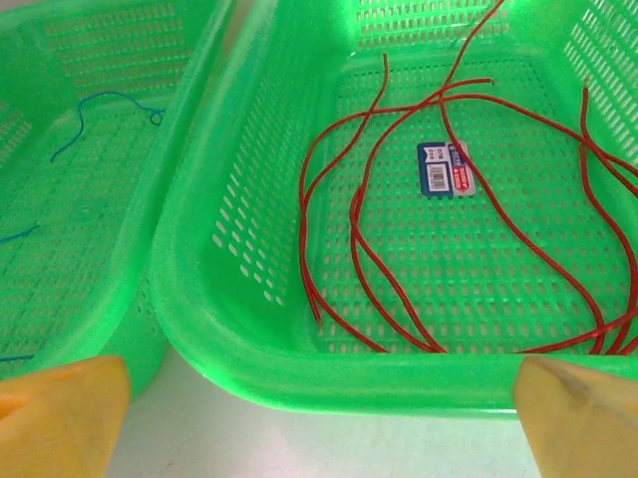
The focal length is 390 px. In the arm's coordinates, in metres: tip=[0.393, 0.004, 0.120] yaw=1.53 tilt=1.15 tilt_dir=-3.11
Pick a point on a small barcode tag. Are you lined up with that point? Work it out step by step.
Small barcode tag: pixel (446, 169)
Spot straight below the gripper: (332, 400)
Offset right in the image ≈ 0.072 m
Offset up in the image ≈ 0.175 m
Image right, in the arm's axes = (cos(yaw), sin(yaw)) = (cos(1.53), sin(1.53)) = (0.041, 0.999)
Image up, in the arm's axes = (-sin(yaw), cos(yaw)) = (-0.999, 0.041)
Move = offset right × image right + offset up × image up = 0.072 × (0.041, 0.999) + 0.175 × (-0.999, 0.041) = (-0.172, 0.079) m
Target = tip + move = (0.393, 0.004) + (-0.172, 0.079) = (0.221, 0.083) m
Distance to move = √((-0.172)² + 0.079²) = 0.189 m
Lined up (within 0.02 m)? 0.189 ≥ 0.02, so no
